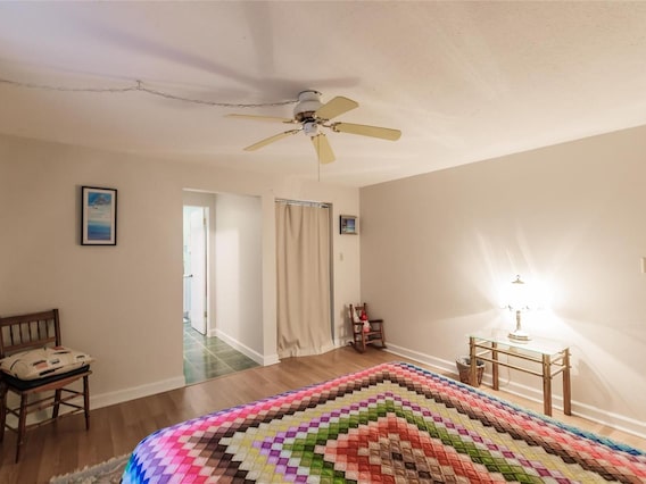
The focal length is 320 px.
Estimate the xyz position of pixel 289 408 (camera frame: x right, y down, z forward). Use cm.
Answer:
(-17, 87, 170)

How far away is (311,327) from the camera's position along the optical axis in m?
4.42

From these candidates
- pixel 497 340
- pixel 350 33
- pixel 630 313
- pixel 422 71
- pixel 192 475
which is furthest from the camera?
pixel 497 340

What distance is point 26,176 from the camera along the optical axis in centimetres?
269

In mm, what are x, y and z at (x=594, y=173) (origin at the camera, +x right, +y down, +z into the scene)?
(2274, -575, 2685)

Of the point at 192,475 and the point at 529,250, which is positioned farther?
the point at 529,250

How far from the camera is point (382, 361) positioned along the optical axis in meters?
4.04

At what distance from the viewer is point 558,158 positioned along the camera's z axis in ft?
9.44

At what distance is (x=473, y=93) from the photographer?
6.51 feet

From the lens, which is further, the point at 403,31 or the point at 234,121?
the point at 234,121

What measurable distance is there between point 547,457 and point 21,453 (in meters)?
3.18

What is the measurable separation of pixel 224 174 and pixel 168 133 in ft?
3.66

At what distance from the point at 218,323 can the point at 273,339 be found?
154 centimetres

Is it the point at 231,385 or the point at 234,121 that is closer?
the point at 234,121

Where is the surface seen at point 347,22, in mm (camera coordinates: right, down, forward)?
(103, -920, 1357)

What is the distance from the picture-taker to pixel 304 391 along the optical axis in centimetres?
191

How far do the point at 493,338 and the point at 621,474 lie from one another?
6.64 feet

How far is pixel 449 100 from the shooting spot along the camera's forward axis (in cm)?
208

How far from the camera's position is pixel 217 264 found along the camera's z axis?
5.17 metres

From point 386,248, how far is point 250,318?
81.3 inches

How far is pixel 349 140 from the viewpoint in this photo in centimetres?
281

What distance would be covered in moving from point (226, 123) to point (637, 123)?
3.09 m

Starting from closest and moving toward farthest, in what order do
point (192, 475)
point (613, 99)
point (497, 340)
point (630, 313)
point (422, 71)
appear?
point (192, 475) → point (422, 71) → point (613, 99) → point (630, 313) → point (497, 340)
